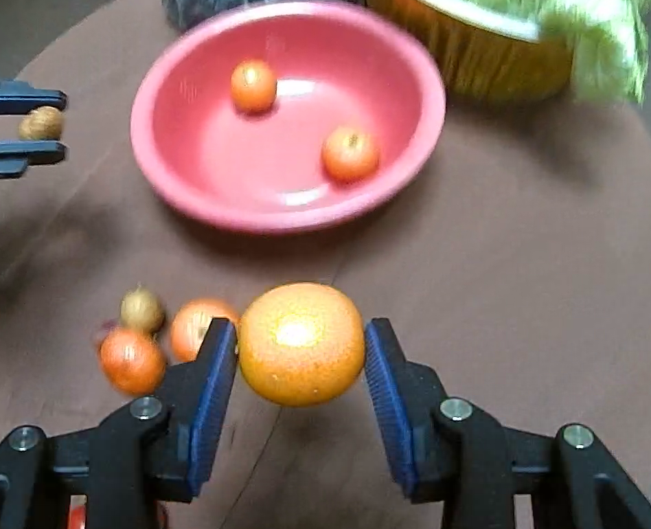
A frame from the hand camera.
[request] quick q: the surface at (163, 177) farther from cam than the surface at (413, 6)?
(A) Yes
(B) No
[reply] B
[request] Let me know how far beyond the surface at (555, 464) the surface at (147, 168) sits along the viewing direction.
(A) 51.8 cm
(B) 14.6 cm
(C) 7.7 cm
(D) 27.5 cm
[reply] B
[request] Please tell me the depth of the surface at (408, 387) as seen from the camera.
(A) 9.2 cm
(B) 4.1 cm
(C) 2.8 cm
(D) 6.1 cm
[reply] A
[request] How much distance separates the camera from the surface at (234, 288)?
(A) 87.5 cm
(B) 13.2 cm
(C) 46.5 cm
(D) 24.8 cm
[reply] D
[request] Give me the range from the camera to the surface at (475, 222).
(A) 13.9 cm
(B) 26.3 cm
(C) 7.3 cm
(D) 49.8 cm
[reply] B
